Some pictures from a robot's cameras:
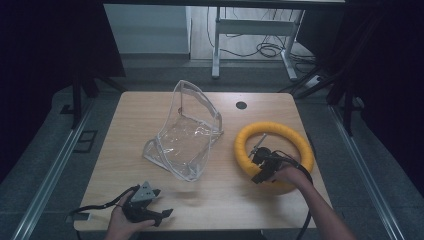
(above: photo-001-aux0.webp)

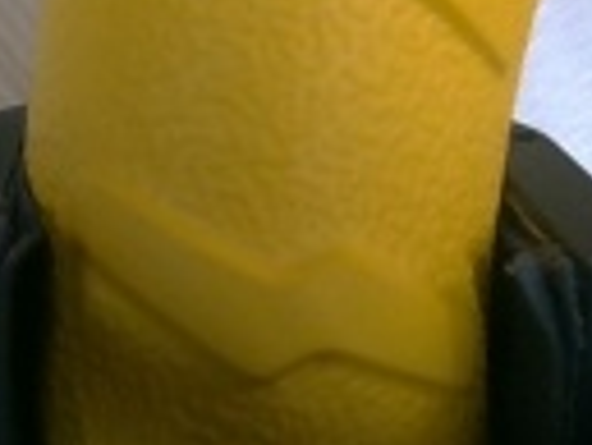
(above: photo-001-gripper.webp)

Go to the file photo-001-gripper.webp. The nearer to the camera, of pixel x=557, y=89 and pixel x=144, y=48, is pixel x=144, y=48.
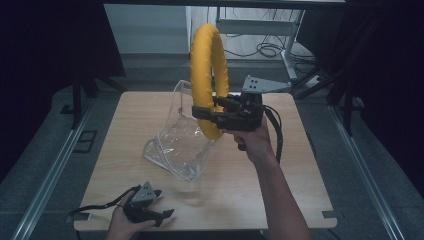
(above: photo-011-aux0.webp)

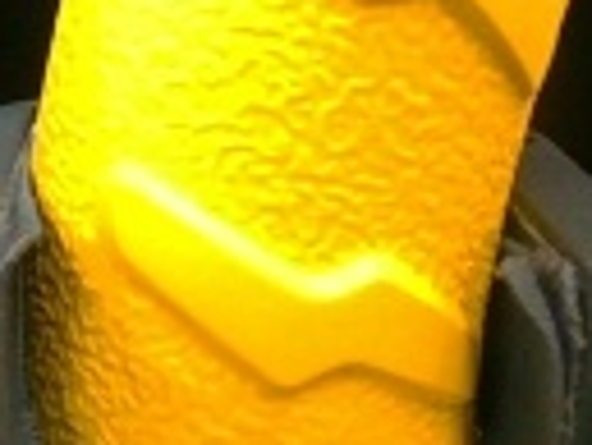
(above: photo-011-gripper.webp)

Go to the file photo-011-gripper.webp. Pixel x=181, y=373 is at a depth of 7.5 cm.
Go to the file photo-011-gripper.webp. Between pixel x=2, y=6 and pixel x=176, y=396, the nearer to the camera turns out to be pixel x=176, y=396.
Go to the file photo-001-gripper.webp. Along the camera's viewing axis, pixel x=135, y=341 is 7.2 cm out.
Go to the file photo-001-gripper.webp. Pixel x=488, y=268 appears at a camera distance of 8.0 cm.
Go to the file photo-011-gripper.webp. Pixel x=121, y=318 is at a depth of 7.5 cm.
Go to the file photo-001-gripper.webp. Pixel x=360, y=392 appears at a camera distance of 7.3 cm.
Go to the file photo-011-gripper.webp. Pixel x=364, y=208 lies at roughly 7.3 cm from the camera.
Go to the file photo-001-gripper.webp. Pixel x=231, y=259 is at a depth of 6.9 cm.
